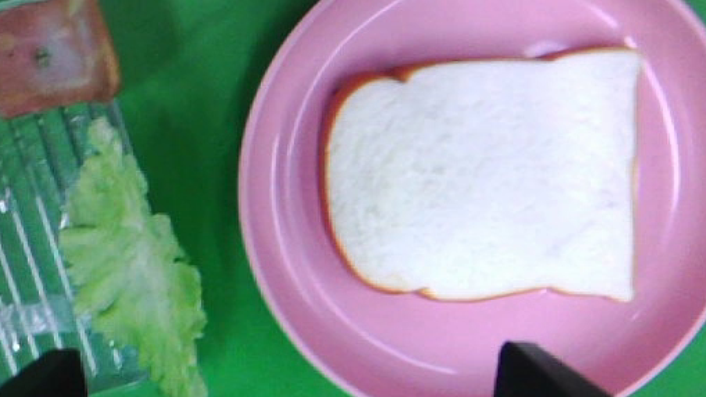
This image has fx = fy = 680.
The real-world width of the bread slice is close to 13 centimeters.
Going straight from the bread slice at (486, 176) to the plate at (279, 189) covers 8 centimeters.
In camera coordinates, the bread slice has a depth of 28 centimeters.
